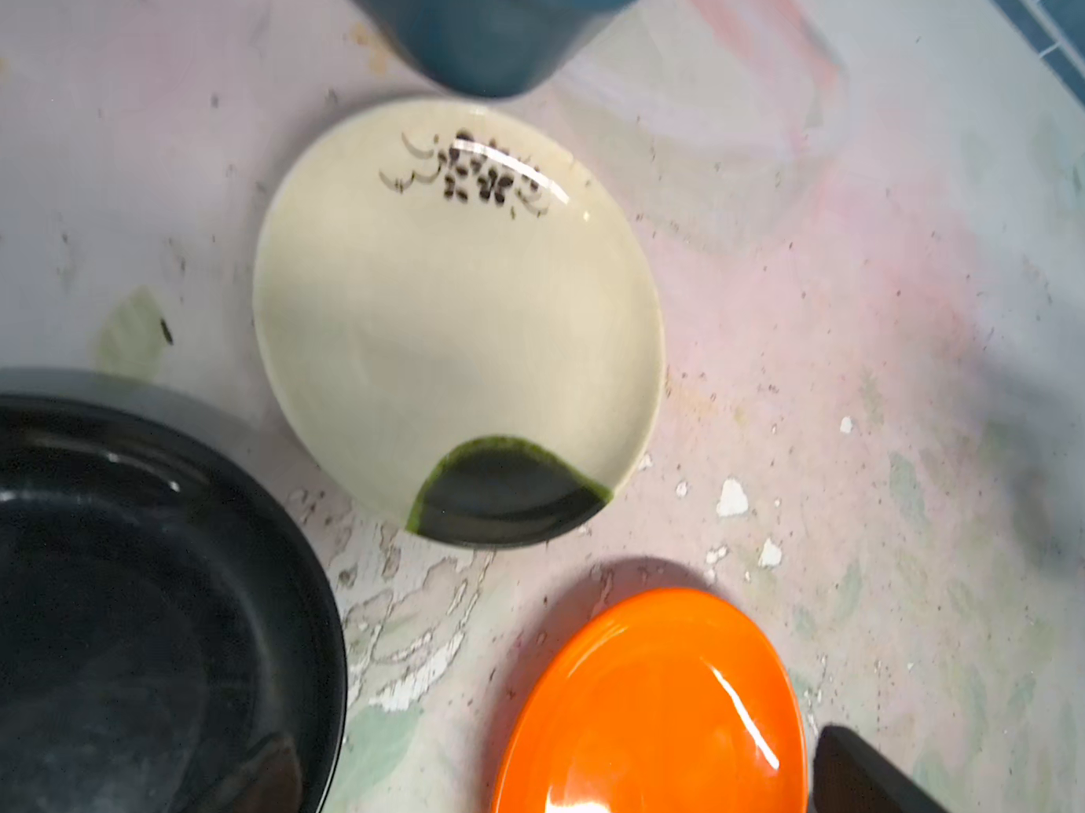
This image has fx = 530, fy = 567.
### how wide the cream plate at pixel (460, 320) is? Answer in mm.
Somewhere near 152 mm.

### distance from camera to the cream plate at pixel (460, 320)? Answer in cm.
Close to 20.0 cm.

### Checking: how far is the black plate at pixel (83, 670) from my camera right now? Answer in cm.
Close to 13.4 cm.

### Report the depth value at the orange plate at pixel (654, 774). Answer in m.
0.219 m.

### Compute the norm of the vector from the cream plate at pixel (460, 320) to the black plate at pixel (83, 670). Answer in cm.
It's about 14.5 cm.

